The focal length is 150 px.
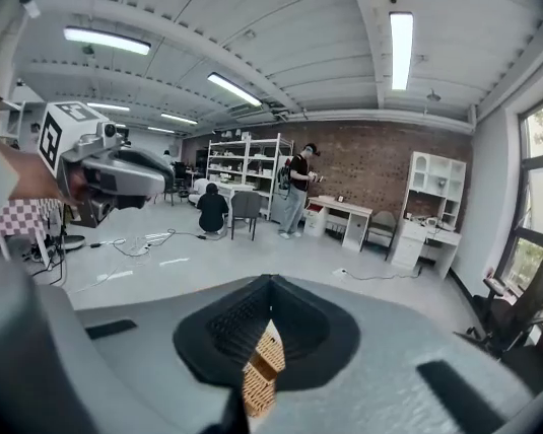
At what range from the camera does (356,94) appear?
219.8 centimetres

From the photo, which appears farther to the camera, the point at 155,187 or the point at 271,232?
the point at 271,232

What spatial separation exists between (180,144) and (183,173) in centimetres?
146.9

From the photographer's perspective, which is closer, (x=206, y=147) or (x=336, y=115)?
(x=336, y=115)

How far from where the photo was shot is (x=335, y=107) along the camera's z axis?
9.685 feet

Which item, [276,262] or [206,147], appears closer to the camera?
[276,262]

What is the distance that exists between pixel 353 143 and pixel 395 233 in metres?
1.953

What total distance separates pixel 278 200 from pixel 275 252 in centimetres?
152.1

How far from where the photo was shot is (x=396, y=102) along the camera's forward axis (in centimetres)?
197.6

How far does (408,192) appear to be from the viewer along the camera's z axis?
2125mm

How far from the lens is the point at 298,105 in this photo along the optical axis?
319.6cm

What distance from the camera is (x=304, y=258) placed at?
2208 millimetres

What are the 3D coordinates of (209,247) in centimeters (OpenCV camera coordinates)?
(-86.4, 44.4, 206.6)

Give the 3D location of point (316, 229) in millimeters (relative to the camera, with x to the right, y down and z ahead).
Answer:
(896, 262, 3035)

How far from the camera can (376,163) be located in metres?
2.580

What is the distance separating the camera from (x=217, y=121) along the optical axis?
480.9cm

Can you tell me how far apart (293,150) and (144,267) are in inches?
146.42

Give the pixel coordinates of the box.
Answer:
(262, 371)
